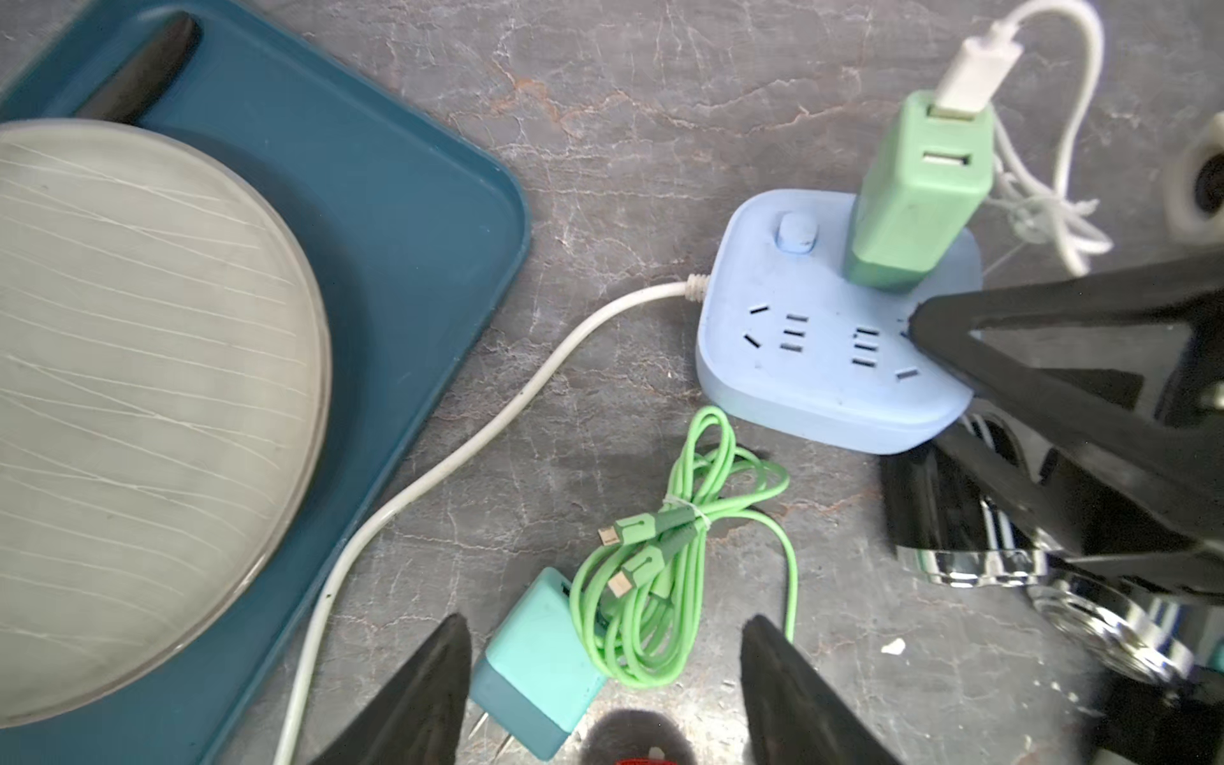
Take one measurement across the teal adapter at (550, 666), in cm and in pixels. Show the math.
Actual size ~ 4.1 cm
Edges: (498, 627), (593, 699)
Size in the image = sqrt((593 - 498)**2 + (699 - 627)**2) = 119 px
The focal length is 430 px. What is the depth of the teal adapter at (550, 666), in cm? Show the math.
Distance = focal length * actual size / size in the image = 430 * 4.1 / 119 = 14.8 cm
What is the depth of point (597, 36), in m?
0.229
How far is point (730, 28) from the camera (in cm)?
23.7
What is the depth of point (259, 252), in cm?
17.0
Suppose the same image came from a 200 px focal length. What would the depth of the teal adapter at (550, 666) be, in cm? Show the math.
Distance = focal length * actual size / size in the image = 200 * 4.1 / 119 = 6.9 cm
